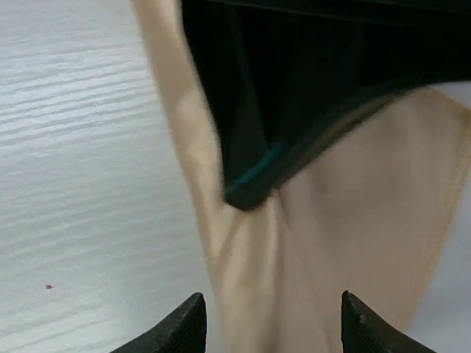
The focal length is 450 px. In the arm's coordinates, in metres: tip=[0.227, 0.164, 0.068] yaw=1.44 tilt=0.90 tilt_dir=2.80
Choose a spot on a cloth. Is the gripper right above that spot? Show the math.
Cloth: at (359, 224)
Where the gripper would land: (247, 293)
Offset right in the picture ≈ 0.059 m
Offset up in the picture ≈ 0.030 m
Picture right, in the arm's axes = (cos(yaw), sin(yaw)) = (cos(1.44), sin(1.44)) = (0.130, 0.991)
Picture up, in the arm's axes = (-sin(yaw), cos(yaw)) = (-0.991, 0.130)
Move = offset right × picture right + offset up × picture up = 0.059 × (0.130, 0.991) + 0.030 × (-0.991, 0.130) = (-0.022, 0.062) m
Goal = tip + move = (0.227, 0.164) + (-0.022, 0.062) = (0.205, 0.226) m
Length of the move = √((-0.022)² + 0.062²) = 0.066 m
Lined up (within 0.02 m)? 0.066 ≥ 0.02, so no
